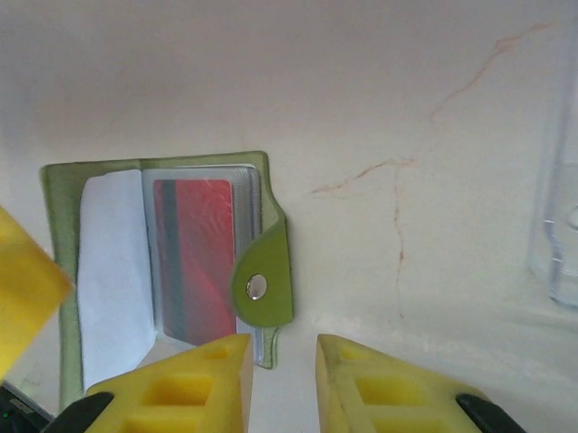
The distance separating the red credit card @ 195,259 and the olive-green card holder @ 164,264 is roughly 0.027 metres.
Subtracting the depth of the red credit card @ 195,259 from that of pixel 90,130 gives 0.050 metres.
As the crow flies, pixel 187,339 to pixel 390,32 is 0.184 metres.
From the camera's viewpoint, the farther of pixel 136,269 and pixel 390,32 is pixel 136,269.
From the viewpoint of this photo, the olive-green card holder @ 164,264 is 0.217 metres away.
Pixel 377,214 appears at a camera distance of 0.148 metres.
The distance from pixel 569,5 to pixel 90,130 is 0.255 metres.
